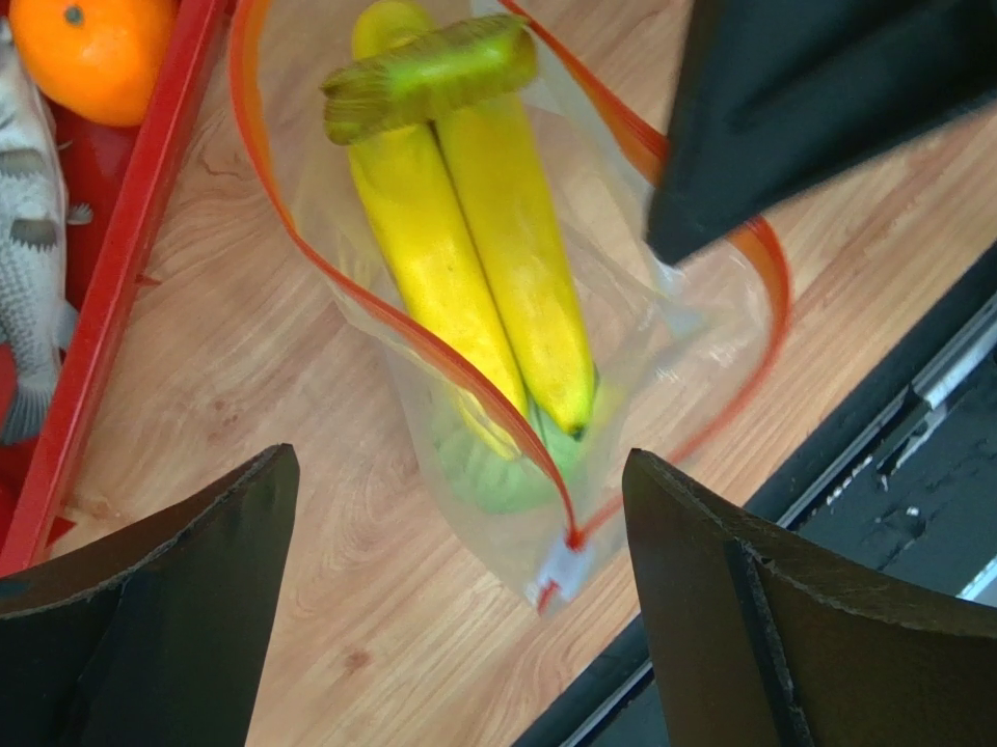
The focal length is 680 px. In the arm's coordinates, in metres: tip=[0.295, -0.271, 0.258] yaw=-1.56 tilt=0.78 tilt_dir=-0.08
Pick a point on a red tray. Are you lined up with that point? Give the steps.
Red tray: pixel (126, 249)
Where the gripper would land if lowered straight down: (427, 370)
Gap right in the image ≈ -0.134 m
Gap up in the image ≈ 0.060 m
Image right, in the arm's axes = (cos(yaw), sin(yaw)) = (cos(-1.56), sin(-1.56)) = (0.011, -1.000)
Image up, in the arm's axes = (-sin(yaw), cos(yaw)) = (1.000, 0.011)
Move = gap right · image right + gap up · image up = -0.134 · (0.011, -1.000) + 0.060 · (1.000, 0.011) = (0.059, 0.135) m
New position = tip + move = (0.295, -0.271) + (0.059, 0.135) = (0.354, -0.136) m
Distance to move = √(0.059² + 0.135²) = 0.147 m
Lined up (within 0.02 m)? 0.147 ≥ 0.02, so no
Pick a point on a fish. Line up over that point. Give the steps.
Fish: pixel (1, 218)
Where the gripper would land if lowered straight down: (427, 370)
Gap right in the image ≈ -0.202 m
Gap up in the image ≈ 0.077 m
Image right, in the arm's axes = (cos(yaw), sin(yaw)) = (cos(-1.56), sin(-1.56)) = (0.011, -1.000)
Image up, in the arm's axes = (-sin(yaw), cos(yaw)) = (1.000, 0.011)
Move = gap right · image right + gap up · image up = -0.202 · (0.011, -1.000) + 0.077 · (1.000, 0.011) = (0.075, 0.203) m
New position = tip + move = (0.295, -0.271) + (0.075, 0.203) = (0.370, -0.068) m
Distance to move = √(0.075² + 0.203²) = 0.216 m
Lined up to begin with (within 0.02 m)? 0.216 ≥ 0.02, so no
